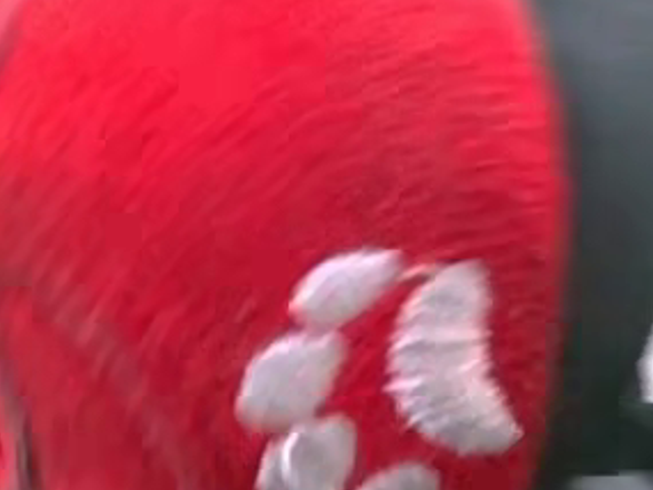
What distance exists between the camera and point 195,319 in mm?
52

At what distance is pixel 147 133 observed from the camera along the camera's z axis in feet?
0.17

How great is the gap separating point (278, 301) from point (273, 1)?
1.8 centimetres

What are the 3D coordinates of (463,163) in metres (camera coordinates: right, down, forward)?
(0.008, -0.005, 0.054)

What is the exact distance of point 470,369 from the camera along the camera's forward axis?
0.05 metres

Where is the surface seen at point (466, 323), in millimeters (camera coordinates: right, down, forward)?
(8, 5, 54)

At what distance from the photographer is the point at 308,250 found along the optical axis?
5.3 centimetres

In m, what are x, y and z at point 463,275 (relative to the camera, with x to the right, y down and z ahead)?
(0.008, 0.002, 0.054)

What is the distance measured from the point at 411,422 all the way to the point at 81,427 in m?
0.02

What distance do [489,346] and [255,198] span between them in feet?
0.06

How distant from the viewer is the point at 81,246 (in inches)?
2.05

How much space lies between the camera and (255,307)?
5.2 centimetres

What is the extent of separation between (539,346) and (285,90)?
0.87 inches

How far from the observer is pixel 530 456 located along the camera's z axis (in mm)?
58

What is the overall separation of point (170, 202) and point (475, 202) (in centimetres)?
1.8

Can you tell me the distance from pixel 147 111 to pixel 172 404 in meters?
0.02

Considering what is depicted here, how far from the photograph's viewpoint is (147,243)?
0.171ft

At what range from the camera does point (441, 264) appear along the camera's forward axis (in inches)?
2.12
